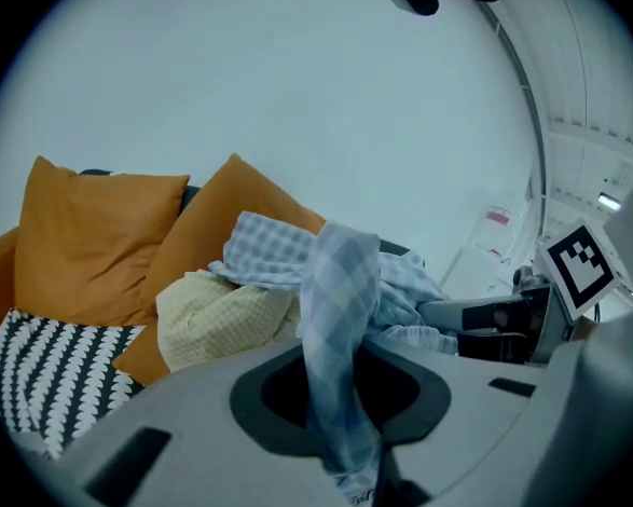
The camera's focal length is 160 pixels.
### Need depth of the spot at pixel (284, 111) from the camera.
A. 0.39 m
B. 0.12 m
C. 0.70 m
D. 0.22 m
A.

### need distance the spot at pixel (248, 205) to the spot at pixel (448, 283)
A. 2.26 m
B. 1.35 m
B.

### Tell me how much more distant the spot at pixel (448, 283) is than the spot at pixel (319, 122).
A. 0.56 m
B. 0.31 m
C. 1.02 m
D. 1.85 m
A.

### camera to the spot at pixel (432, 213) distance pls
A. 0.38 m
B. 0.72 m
B.

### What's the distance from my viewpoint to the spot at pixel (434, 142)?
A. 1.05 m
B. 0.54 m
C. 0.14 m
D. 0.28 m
B.

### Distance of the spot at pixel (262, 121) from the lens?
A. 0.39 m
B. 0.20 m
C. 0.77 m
A.

